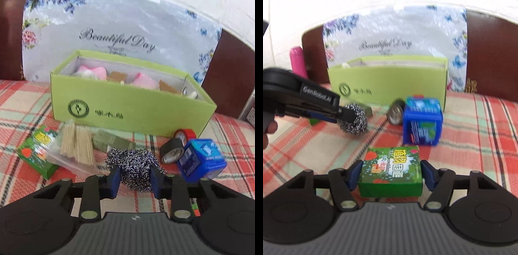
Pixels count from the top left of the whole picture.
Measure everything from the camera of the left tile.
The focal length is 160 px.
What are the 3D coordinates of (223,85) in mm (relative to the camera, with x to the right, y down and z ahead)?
(275, -125, 386)

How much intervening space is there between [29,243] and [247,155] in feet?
1.420

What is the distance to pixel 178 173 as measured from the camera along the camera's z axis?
0.233 m

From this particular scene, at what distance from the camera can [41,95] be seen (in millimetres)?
305

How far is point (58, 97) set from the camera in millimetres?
228

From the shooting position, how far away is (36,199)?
6.4 cm

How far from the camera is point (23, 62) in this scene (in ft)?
1.053

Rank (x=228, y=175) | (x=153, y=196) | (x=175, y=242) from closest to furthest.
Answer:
(x=175, y=242) < (x=153, y=196) < (x=228, y=175)

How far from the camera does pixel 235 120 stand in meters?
0.425

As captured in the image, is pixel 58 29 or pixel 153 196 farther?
pixel 58 29

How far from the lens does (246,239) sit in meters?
0.034

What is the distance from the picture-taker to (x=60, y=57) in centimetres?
32.8

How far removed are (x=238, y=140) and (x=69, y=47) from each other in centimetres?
48.2

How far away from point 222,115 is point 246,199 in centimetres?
44.8

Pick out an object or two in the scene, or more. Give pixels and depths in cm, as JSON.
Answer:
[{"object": "scourer", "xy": [135, 167], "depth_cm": 13.8}]

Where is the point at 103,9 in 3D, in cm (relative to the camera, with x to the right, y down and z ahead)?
(-5.5, -25.2, 26.6)

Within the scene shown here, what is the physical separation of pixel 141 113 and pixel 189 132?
85mm

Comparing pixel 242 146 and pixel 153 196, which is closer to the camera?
pixel 153 196
